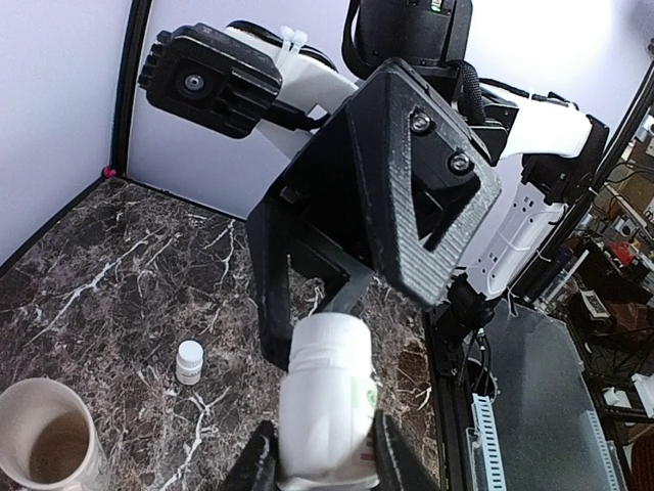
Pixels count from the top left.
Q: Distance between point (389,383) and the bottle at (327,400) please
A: Approx. 47.1 cm.
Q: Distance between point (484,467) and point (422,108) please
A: Approx. 54.0 cm.
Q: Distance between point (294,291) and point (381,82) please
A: Approx. 51.1 cm.
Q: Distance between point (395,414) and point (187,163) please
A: Approx. 62.4 cm.
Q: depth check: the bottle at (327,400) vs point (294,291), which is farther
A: Point (294,291).
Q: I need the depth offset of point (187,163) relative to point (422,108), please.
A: Approx. 58.9 cm.
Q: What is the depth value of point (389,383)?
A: Approx. 51.0 cm.
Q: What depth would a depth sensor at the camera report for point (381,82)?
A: Approx. 10.8 cm.
